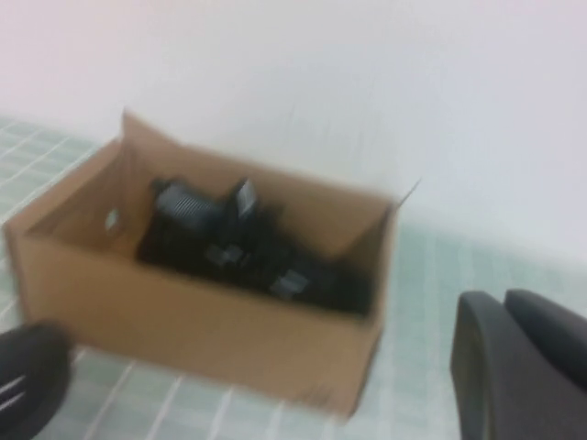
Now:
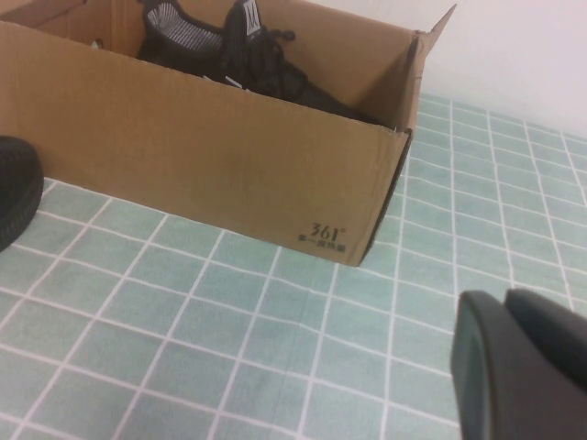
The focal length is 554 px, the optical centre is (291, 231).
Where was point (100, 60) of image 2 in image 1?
[122, 272]
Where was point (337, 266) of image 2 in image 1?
[326, 425]
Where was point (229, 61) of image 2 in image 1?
[231, 236]
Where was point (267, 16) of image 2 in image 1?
[262, 187]
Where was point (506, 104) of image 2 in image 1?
[484, 232]
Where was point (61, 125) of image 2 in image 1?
[88, 313]
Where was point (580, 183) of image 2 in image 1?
hidden
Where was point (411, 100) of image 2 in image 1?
[382, 289]
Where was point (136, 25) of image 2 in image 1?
[151, 191]
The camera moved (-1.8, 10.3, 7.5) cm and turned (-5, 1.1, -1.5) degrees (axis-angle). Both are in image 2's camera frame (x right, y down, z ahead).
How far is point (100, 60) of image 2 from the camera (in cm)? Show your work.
Same point in image 1: (122, 272)
Lens distortion: small
Without the rotation = (122, 272) rotated by (5, -1.1, 1.5) degrees = (110, 219)
Shift in y = 219 − 60 = 159 px
Pixels from centre = 219 − 231 = -12 px
Depth = (focal length × move down − pixels from centre × move ahead) ÷ shift = (554 × 10.3 − (-12) × 7.5) ÷ 159 = (5706.2 − (-90)) ÷ 159 = 5796.2 ÷ 159 = 36.5 cm
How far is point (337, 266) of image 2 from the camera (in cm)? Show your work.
Same point in image 1: (326, 425)
Lens distortion: small
Without the rotation = (326, 425) rotated by (5, -1.1, 1.5) degrees = (310, 373)
Shift in y = 373 − 266 = 107 px
Pixels from centre = 373 − 231 = 142 px
Depth = (focal length × move down − pixels from centre × move ahead) ÷ shift = (554 × 10.3 − 142 × 7.5) ÷ 107 = (5706.2 − 1065) ÷ 107 = 4641.2 ÷ 107 = 43.4 cm
